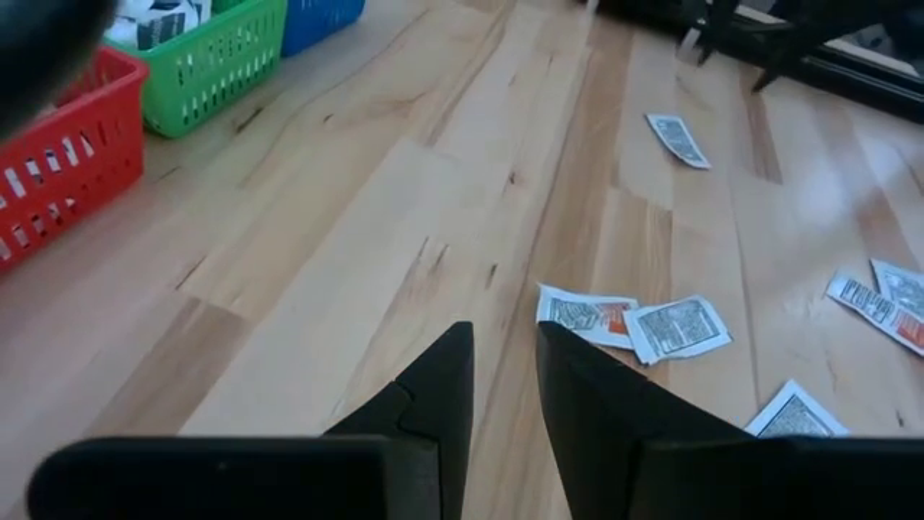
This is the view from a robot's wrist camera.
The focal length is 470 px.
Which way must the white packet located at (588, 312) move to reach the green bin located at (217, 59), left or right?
left
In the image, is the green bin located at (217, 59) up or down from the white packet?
up
